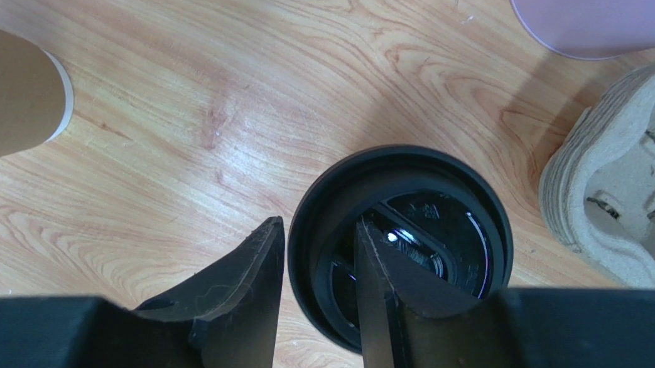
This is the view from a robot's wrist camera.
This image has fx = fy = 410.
Which of the black lid at (x=436, y=230) and the point at (x=483, y=114) is at the greater distance from the camera?
a. the point at (x=483, y=114)
b. the black lid at (x=436, y=230)
a. the point at (x=483, y=114)
Tell me the distance between the camera and the pulp cup carrier at (x=648, y=184).
a. 11.1 cm
b. 22.7 cm
c. 5.4 cm
d. 46.7 cm
b. 22.7 cm
camera distance: the point at (x=512, y=166) less than the point at (x=73, y=335)?
a. Yes
b. No
b. No
How far does the point at (x=490, y=53) lie from the point of view of this shot?
a. 23.7 cm
b. 12.1 cm
c. 46.5 cm
d. 6.2 cm
a. 23.7 cm
I want to know how far the pulp cup carrier at (x=648, y=184) is from the black lid at (x=436, y=230).
a. 30.5 cm
b. 15.8 cm
c. 58.7 cm
b. 15.8 cm
Can you tell how far the point at (x=304, y=187) is from the camera?
a. 25.1 cm
b. 39.3 cm
a. 25.1 cm
For the point at (x=597, y=226) and the point at (x=490, y=14), which is farther from the camera?
a. the point at (x=597, y=226)
b. the point at (x=490, y=14)
b. the point at (x=490, y=14)
